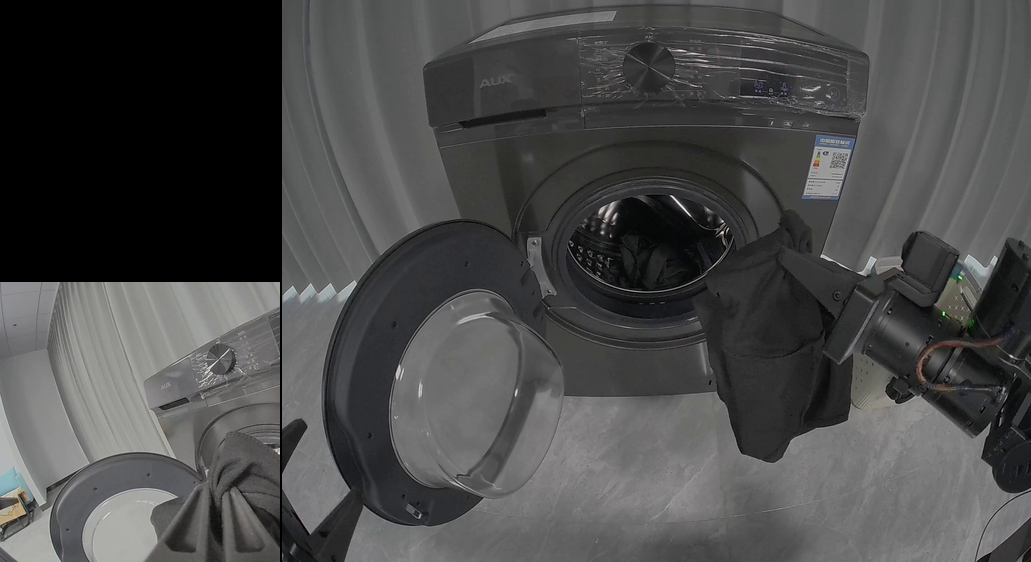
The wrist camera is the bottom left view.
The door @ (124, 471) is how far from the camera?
0.435 m

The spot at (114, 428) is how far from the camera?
1.988 m

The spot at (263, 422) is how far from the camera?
0.281 m

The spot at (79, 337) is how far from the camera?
1.962 m

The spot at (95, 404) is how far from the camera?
2.230 m

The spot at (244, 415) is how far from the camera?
0.308 m

